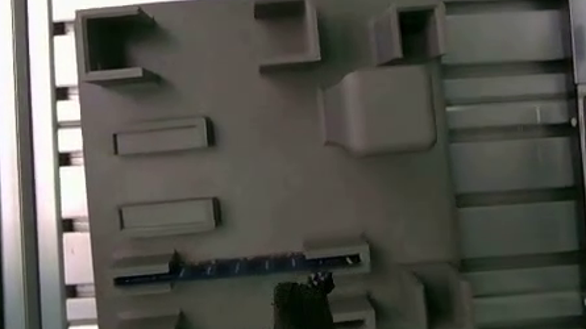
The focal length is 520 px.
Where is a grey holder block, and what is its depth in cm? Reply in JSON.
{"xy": [379, 109], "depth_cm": 17.3}
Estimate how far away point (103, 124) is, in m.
0.309
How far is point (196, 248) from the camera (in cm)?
30.8
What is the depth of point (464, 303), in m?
0.275
